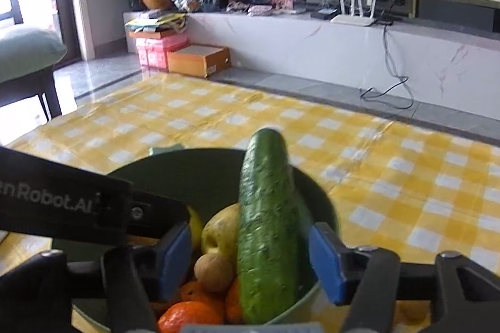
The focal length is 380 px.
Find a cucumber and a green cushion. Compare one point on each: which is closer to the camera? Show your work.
Cucumber: pixel (270, 216), depth ~ 23.5 cm
Green cushion: pixel (17, 51), depth ~ 78.7 cm
Depths: 23.5 < 78.7
Answer: cucumber
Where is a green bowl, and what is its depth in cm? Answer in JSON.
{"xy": [199, 177], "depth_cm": 33.5}
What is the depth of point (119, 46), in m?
2.81
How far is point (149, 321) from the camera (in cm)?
6.3
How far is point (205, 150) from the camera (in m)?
0.34
